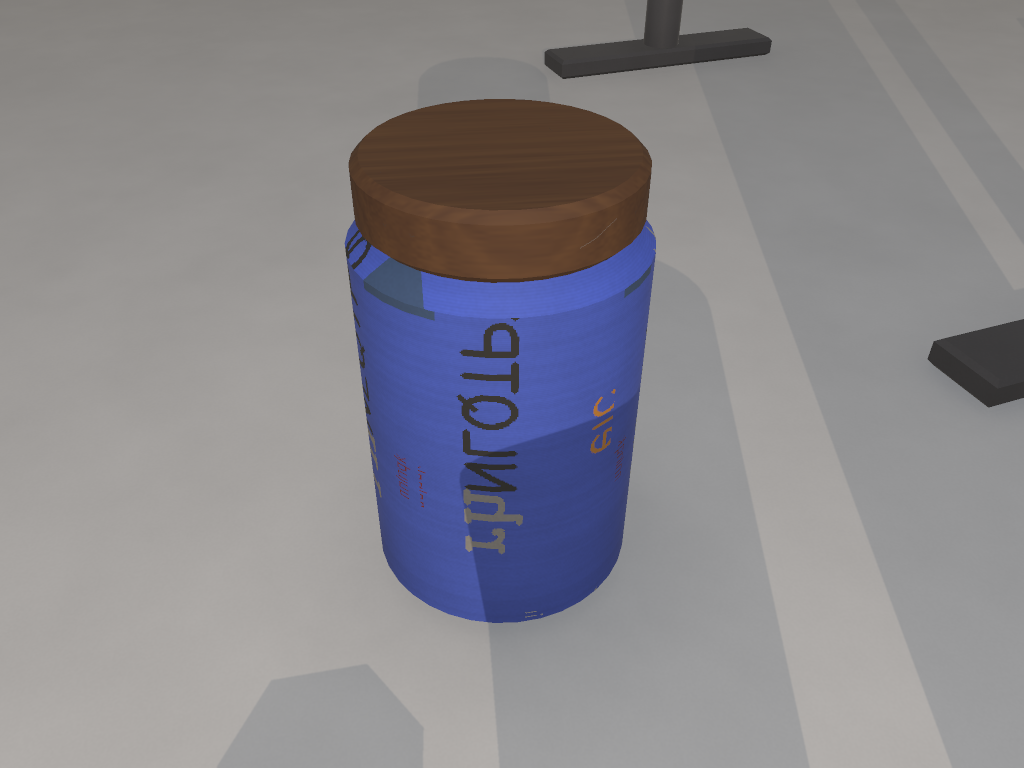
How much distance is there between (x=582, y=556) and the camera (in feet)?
0.705

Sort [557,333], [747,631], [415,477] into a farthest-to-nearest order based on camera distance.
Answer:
[747,631] > [415,477] > [557,333]

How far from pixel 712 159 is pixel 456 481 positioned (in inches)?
13.16

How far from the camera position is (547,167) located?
17.2 cm

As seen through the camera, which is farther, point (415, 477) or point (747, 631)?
point (747, 631)

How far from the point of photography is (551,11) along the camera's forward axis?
711 mm

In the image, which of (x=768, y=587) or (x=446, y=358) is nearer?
(x=446, y=358)

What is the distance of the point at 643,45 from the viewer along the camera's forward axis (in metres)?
0.596

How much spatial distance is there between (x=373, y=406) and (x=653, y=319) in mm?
172

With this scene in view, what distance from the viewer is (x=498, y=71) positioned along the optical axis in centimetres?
58.8

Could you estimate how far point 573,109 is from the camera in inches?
7.80

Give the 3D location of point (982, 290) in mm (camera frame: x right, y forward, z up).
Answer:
(195, 362, 39)

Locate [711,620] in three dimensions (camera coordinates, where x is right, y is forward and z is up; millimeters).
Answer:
(52, 228, -62)

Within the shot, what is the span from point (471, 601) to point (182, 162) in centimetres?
34.4

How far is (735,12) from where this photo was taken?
711mm

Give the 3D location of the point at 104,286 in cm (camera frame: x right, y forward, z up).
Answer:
(-16.9, 36.2, 4.0)

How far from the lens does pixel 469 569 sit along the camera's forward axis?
0.209 m

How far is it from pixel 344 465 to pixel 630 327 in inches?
4.97

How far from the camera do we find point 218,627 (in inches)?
8.89

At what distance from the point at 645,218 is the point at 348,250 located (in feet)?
0.206

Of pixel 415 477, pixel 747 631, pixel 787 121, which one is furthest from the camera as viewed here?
pixel 787 121

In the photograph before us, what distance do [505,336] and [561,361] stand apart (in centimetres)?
1.4
